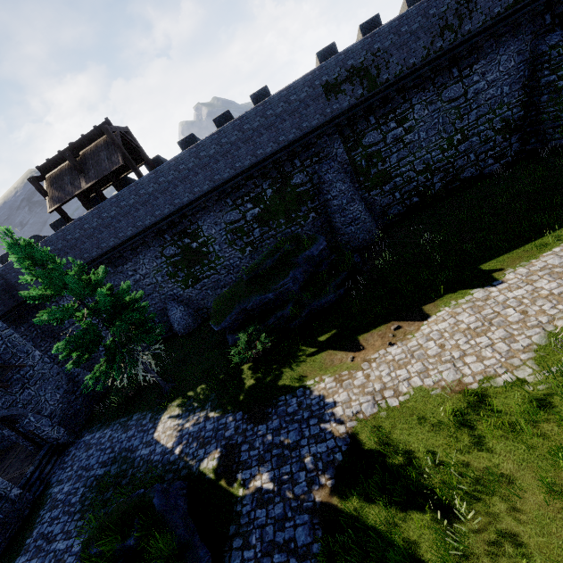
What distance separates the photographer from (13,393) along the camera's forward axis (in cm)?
1592

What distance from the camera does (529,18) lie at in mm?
15137

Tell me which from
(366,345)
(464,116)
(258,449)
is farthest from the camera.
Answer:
(464,116)

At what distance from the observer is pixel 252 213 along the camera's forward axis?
62.8ft

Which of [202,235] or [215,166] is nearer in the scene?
[215,166]

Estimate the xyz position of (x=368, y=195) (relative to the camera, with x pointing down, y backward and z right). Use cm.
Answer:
(-571, -1898, 576)

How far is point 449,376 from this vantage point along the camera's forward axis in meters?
9.02

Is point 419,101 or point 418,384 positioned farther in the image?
point 419,101

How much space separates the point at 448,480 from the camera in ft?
22.9

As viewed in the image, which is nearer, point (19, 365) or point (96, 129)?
point (19, 365)

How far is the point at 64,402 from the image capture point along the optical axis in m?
18.1

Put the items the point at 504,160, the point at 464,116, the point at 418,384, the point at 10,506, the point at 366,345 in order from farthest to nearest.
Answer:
the point at 504,160 → the point at 464,116 → the point at 10,506 → the point at 366,345 → the point at 418,384

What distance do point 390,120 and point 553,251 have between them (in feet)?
36.4

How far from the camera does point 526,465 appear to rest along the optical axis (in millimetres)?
6404

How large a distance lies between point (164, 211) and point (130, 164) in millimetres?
3423

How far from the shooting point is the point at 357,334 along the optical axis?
1270 centimetres

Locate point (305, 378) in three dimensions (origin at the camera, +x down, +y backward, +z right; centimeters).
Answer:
(405, -1192, 101)

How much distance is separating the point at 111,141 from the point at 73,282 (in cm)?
994

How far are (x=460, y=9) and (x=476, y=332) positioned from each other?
16416mm

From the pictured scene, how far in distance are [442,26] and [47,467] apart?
31.7m

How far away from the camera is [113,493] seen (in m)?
11.8

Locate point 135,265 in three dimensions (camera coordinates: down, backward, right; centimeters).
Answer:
(-115, -2039, -1046)

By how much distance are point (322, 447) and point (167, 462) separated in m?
7.01
